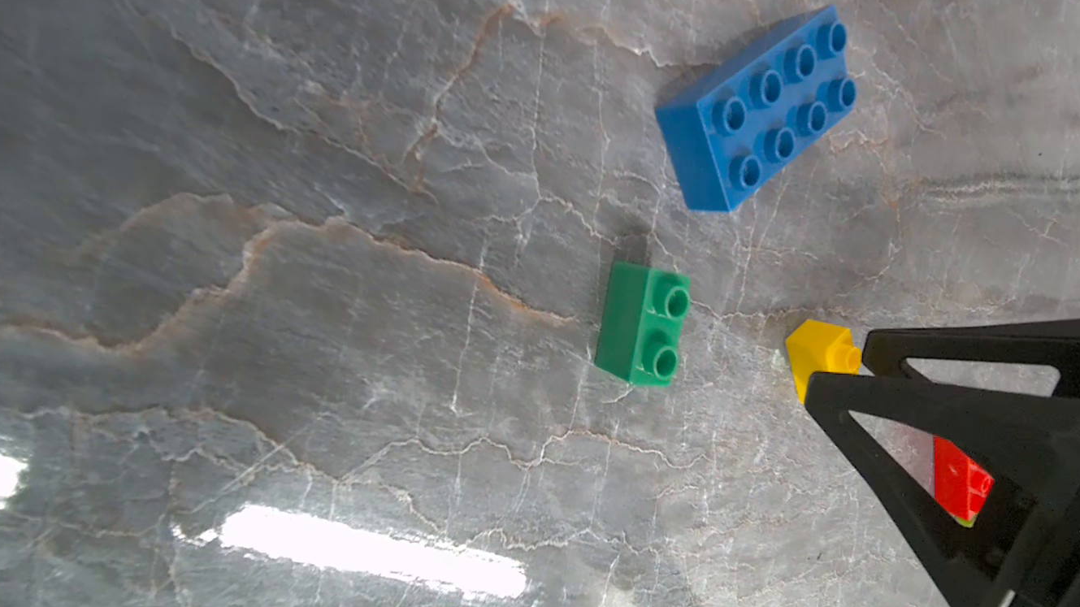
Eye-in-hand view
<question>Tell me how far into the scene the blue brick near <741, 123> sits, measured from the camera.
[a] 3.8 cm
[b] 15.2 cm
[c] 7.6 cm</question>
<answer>b</answer>
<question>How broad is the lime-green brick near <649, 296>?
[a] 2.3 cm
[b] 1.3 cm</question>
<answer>a</answer>
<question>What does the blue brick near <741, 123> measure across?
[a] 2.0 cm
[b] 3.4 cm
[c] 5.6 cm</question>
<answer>b</answer>
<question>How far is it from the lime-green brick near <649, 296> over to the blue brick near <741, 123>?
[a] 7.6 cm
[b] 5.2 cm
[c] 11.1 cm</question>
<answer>b</answer>
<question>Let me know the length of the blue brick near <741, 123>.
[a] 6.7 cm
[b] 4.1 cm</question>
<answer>a</answer>
